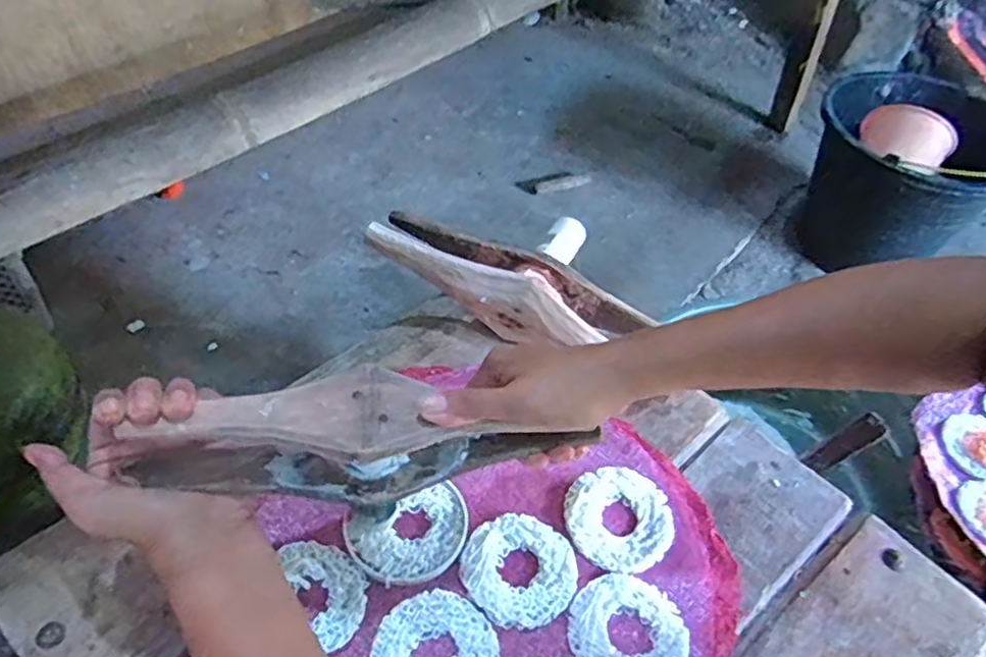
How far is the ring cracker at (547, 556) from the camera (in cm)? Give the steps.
Edges: (459, 571), (578, 571)
True size ≈ 8.5 cm
Apparent size = 578 - 459 = 119 px
Focal length ≈ 680 px
Depth = focal length * true size / apparent size = 680 * 8.5 / 119 = 48.6 cm
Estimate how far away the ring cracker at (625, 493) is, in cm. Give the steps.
Edges: (563, 518), (674, 519)
True size ≈ 8.4 cm
Apparent size = sqrt((674 - 563)^2 + (519 - 518)^2) = 111 px
Depth = focal length * true size / apparent size = 680 * 8.4 / 111 = 51.5 cm
